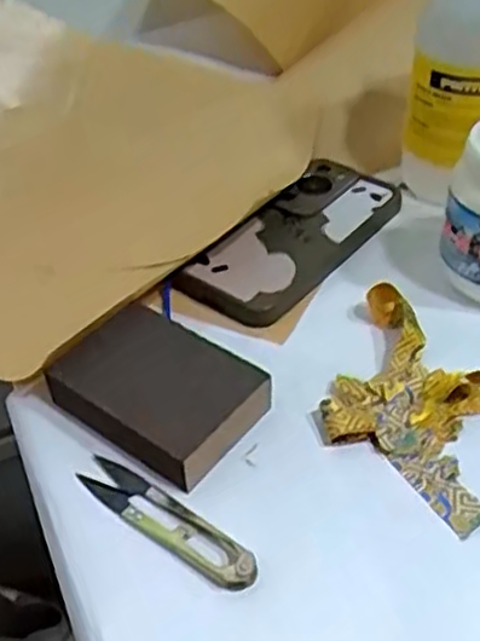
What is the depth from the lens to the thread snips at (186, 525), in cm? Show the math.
Opposite edges: (77, 473), (243, 590)
Actual size across the view ≈ 9.3 cm
Size in pixels = sqrt((243 - 77)^2 + (590 - 473)^2) = 203 px
Focal length ≈ 800 px
Depth = focal length * actual size / size in pixels = 800 * 9.3 / 203 = 36.7 cm
